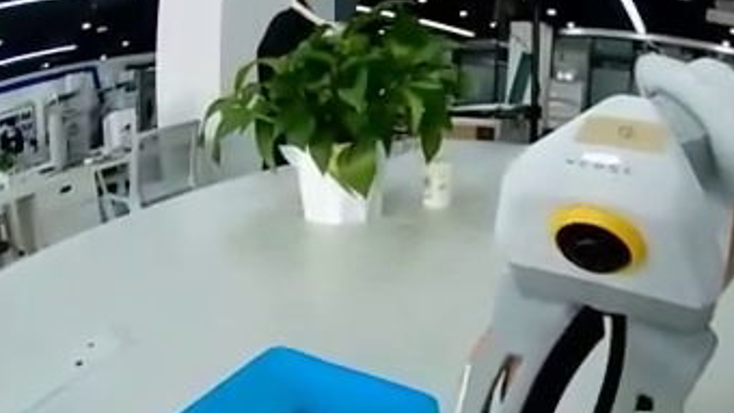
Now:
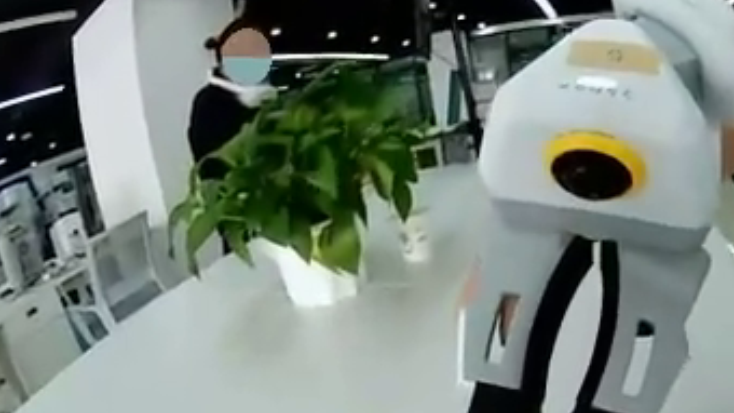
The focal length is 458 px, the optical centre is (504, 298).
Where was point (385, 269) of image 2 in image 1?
[402, 207]
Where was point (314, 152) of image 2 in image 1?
[353, 72]
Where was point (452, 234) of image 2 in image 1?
[474, 194]
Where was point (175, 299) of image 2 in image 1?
[201, 197]
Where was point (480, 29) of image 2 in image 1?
[568, 28]
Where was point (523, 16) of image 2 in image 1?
[613, 25]
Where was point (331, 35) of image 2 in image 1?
[421, 0]
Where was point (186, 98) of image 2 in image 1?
[264, 20]
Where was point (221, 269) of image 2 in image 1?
[252, 180]
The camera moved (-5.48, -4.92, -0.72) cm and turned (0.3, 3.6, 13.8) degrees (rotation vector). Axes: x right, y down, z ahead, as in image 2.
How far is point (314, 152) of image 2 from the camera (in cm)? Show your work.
Same point in image 1: (353, 72)
Lens distortion: too large to triangulate
Depth by eye ≈ 51.3 cm
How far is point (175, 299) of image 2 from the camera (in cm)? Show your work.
Same point in image 1: (201, 197)
Lens distortion: too large to triangulate
Depth by eye ≈ 84.0 cm
